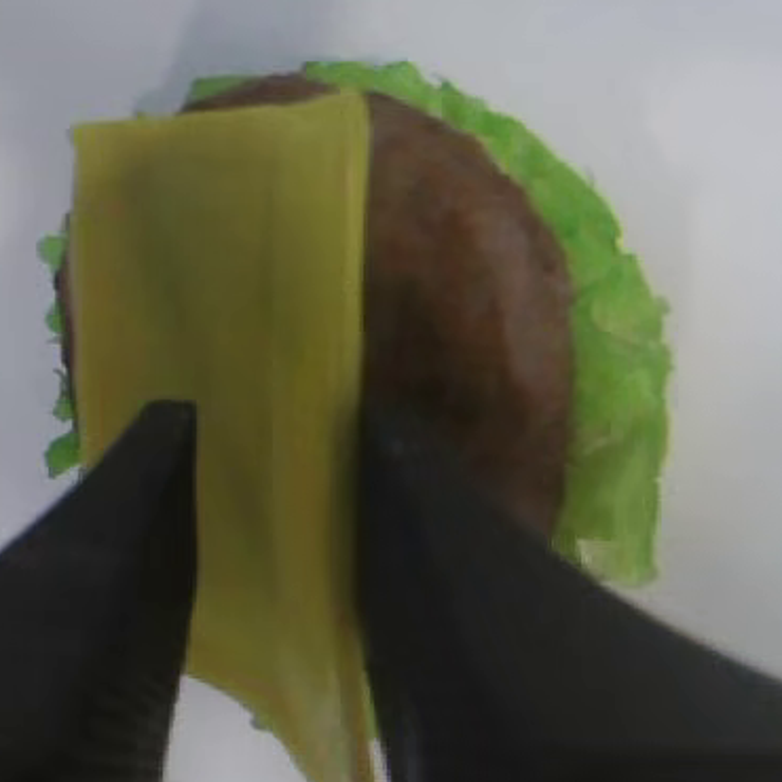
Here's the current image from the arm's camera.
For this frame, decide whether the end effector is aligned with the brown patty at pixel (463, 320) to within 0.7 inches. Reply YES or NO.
NO
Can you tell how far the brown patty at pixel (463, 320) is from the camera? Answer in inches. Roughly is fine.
Around 6 inches
